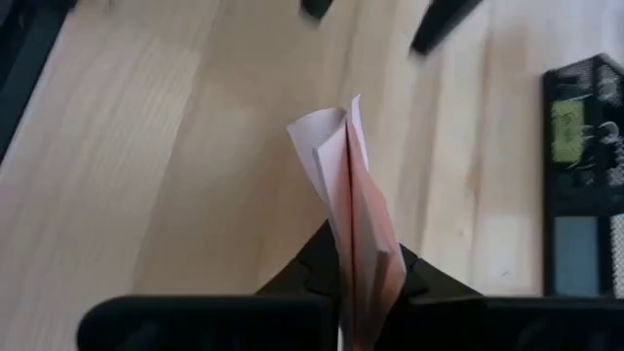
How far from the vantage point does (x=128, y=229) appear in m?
0.11

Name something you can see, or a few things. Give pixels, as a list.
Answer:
- pink notepad (346, 185)

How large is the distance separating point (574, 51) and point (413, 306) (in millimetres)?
420

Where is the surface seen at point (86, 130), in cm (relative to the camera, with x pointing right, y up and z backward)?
(-7.5, 1.6, -10.4)

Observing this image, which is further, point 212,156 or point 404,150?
point 404,150

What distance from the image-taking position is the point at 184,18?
125mm

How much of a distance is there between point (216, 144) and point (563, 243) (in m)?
0.28

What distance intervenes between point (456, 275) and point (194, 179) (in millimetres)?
166

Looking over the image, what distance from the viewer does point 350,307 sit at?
0.07 meters

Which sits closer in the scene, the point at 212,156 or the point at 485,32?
the point at 212,156

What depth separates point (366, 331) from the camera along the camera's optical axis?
7.3cm

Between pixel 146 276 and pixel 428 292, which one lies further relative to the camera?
pixel 146 276

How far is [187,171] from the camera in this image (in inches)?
4.72

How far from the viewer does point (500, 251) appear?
0.742ft

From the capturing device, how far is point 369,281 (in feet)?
0.24

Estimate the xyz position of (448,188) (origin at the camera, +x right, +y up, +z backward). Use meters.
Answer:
(0.085, -0.007, -0.201)

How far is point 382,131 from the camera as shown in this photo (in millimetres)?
176

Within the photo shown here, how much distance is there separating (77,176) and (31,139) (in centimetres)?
1.6
